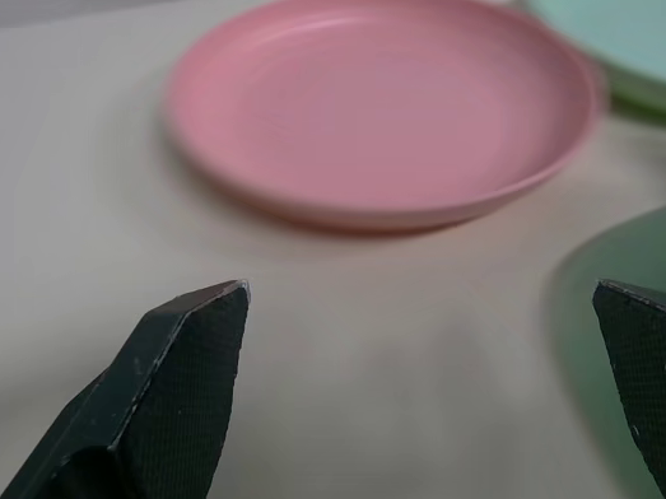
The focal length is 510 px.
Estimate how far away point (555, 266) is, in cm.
18.4
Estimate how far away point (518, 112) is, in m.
0.248
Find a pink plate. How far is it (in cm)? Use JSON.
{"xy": [377, 105], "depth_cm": 25.6}
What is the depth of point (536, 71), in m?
0.266
